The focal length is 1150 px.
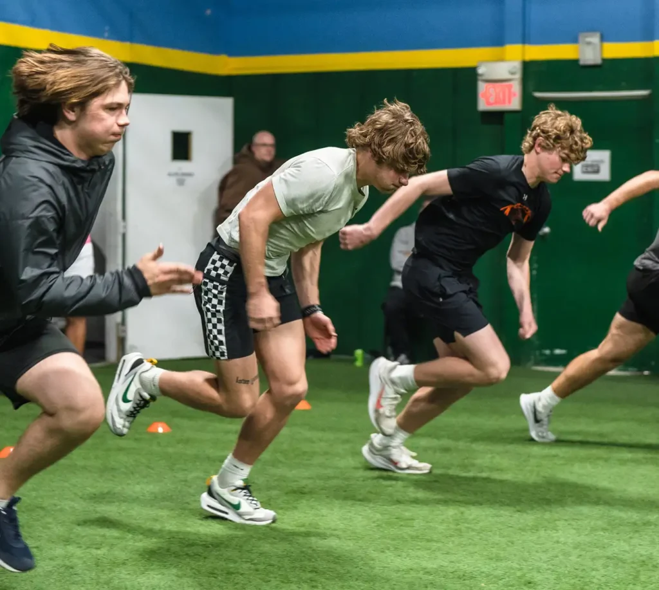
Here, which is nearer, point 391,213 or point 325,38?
point 391,213

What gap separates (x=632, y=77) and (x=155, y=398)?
5.65 metres

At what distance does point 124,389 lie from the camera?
487 centimetres

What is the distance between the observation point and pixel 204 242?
10367 millimetres

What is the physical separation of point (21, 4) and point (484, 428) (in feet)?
15.8

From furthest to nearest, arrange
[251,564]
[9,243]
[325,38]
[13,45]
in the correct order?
[325,38] → [13,45] → [251,564] → [9,243]

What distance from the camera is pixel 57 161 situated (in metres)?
3.29

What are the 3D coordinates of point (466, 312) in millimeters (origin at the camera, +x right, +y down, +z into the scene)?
(616, 78, 5156)

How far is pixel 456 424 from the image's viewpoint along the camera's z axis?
22.4 ft

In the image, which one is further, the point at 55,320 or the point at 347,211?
the point at 55,320

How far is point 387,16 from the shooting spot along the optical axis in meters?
9.91

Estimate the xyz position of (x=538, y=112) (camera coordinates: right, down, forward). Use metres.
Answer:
(1.72, -1.50, 9.49)

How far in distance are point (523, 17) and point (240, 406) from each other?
599 cm

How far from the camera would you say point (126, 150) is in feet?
31.4

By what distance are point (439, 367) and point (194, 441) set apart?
1.68 m

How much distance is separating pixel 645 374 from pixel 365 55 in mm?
3611

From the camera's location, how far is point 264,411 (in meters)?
4.36

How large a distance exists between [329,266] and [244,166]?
47.8 inches

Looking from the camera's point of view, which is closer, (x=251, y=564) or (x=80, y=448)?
(x=251, y=564)

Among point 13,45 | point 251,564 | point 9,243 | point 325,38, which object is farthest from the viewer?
point 325,38

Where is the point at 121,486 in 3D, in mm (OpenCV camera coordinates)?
(-922, 849, 5105)

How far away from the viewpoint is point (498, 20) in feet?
31.2

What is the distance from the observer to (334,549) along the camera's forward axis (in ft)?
13.4
